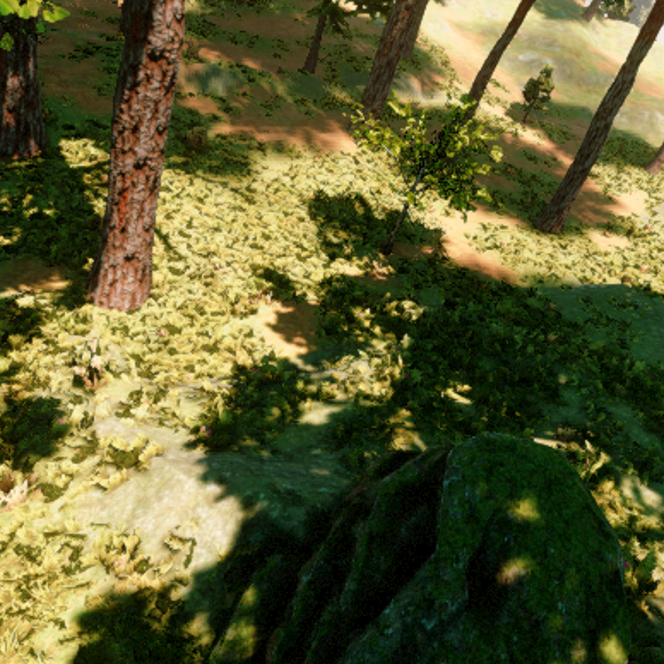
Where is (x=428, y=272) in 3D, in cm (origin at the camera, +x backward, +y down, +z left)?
(-1618, -181, -296)

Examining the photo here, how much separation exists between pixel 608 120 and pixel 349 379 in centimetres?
1454

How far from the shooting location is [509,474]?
5.34 meters

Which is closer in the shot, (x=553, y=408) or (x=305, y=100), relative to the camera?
(x=553, y=408)

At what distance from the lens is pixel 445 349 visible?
1298 cm

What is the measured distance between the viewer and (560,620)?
4889mm

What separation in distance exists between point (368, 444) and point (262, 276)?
690 centimetres

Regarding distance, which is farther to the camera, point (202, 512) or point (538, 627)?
point (202, 512)

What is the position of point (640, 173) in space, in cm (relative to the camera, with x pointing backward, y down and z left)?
(-2818, -898, -1768)

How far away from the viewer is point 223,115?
2062cm

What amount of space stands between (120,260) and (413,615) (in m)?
9.44

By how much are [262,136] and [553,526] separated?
18462mm

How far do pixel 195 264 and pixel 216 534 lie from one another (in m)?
8.62

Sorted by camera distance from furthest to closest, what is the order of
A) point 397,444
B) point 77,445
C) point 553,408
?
1. point 553,408
2. point 397,444
3. point 77,445

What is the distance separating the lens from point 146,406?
31.3 feet

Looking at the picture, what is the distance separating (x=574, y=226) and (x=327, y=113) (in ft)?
38.3

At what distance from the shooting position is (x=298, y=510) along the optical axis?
6752mm

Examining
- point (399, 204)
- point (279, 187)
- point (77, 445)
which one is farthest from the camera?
point (399, 204)

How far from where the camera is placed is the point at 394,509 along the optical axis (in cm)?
569

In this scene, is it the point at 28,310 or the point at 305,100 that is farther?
the point at 305,100

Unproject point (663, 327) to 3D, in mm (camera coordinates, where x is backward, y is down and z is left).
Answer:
(-14190, -91, -9212)

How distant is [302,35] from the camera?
1098 inches

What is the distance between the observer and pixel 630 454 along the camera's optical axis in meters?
9.33
